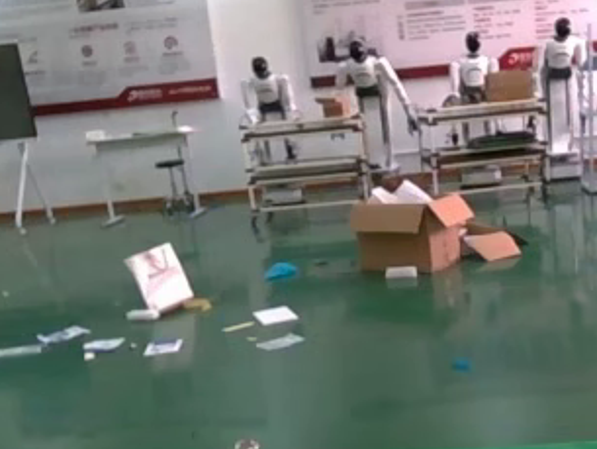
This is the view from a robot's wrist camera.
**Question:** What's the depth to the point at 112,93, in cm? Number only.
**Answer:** 710.8

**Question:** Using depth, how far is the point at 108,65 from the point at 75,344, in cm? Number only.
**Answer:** 365.2

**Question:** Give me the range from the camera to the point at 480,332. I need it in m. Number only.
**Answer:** 3.472

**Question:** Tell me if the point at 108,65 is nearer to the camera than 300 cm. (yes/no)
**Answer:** no

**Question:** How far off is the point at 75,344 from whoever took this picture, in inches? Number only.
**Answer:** 157.0

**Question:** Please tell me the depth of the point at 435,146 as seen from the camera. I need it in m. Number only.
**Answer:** 7.107

